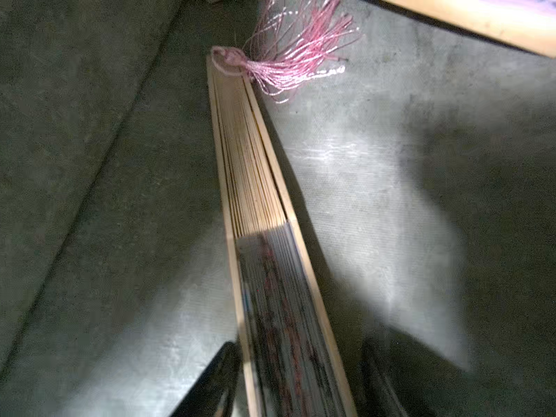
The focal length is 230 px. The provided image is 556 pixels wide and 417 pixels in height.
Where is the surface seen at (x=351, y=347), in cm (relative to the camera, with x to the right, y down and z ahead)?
(3.0, 5.2, 9.1)

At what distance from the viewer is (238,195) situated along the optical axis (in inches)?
4.23

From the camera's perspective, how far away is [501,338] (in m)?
0.081

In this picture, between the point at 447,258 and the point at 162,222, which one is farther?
the point at 162,222

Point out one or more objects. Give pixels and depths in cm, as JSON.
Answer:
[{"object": "inner fan", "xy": [263, 202], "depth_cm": 10.4}]

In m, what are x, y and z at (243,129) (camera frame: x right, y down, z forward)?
(-0.017, -0.036, 0.119)

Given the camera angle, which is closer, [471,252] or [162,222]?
[471,252]

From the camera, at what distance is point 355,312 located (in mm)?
95

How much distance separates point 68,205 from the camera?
0.375 ft

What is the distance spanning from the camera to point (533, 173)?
0.299 ft

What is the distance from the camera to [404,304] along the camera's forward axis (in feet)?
0.300

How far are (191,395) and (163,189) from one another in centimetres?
8.6

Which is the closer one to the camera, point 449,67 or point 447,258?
point 447,258

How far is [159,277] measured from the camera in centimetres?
10.9

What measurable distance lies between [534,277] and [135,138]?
0.193 meters

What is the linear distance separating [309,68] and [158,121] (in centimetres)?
8.7

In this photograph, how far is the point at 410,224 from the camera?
99 millimetres
